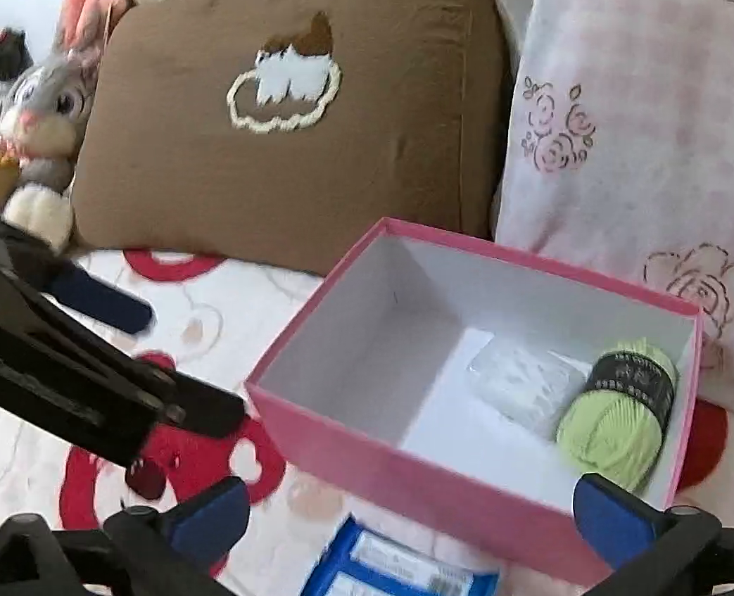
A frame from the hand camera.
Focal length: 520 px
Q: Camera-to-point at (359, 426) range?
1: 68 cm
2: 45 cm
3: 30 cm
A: 2
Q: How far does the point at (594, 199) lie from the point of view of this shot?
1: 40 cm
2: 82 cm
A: 1
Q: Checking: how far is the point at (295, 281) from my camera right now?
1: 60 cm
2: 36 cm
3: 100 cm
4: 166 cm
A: 1
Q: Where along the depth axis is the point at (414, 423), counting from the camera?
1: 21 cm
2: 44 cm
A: 2
